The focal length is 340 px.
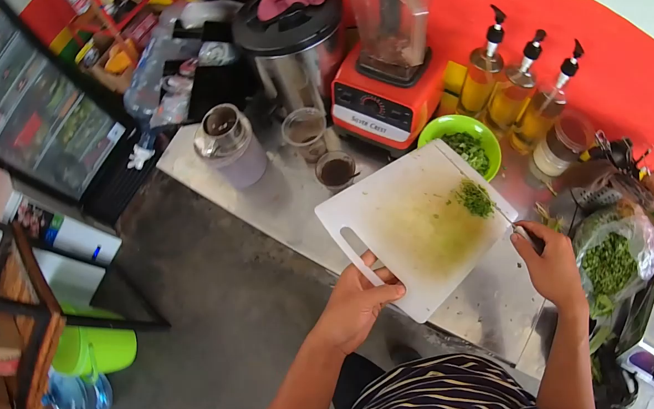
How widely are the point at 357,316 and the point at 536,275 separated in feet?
0.816

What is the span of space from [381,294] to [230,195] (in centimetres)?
48.8

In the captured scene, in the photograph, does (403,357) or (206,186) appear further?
(403,357)

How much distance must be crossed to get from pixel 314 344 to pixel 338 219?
0.169m

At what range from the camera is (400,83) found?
0.594 m

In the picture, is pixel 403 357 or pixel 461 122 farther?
pixel 403 357

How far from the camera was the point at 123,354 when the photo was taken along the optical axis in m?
1.365

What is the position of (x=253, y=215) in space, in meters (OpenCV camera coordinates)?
(-0.162, 0.023, 0.742)

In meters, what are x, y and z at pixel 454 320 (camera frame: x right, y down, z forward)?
(0.241, 0.221, 0.588)

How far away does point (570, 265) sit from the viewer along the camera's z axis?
0.358 m

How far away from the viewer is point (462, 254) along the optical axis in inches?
18.18

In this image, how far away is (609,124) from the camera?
49.6cm

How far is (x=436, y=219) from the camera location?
0.487 meters

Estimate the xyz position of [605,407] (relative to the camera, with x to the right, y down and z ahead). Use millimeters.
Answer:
(529, 389, 401)

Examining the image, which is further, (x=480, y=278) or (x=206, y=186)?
(x=206, y=186)

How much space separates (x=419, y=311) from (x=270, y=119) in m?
0.528

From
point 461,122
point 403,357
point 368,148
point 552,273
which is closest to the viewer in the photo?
point 552,273

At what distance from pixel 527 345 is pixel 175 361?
1428mm

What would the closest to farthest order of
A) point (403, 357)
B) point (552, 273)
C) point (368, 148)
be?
1. point (552, 273)
2. point (368, 148)
3. point (403, 357)

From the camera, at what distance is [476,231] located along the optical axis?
19.38 inches

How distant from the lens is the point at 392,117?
0.618 metres

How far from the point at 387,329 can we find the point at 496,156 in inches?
36.77

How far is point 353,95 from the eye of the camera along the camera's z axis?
25.08 inches
